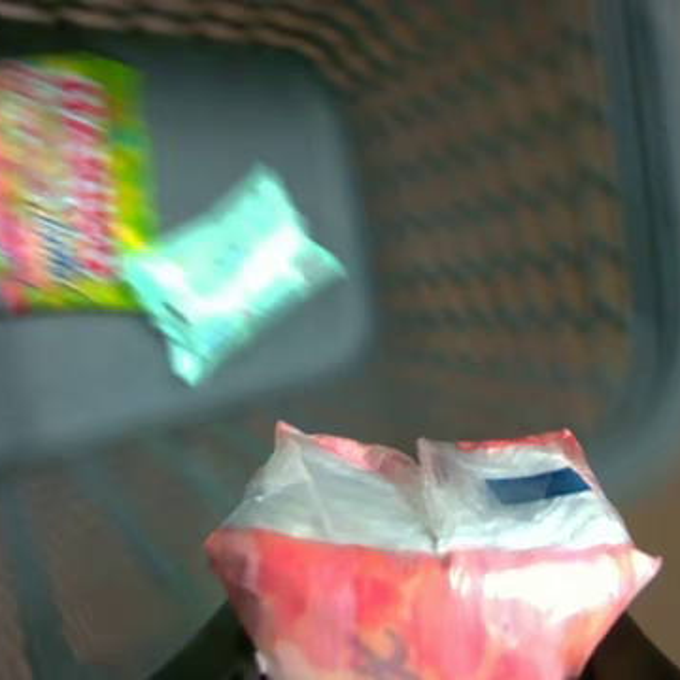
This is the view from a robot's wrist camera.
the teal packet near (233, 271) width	0.080 m
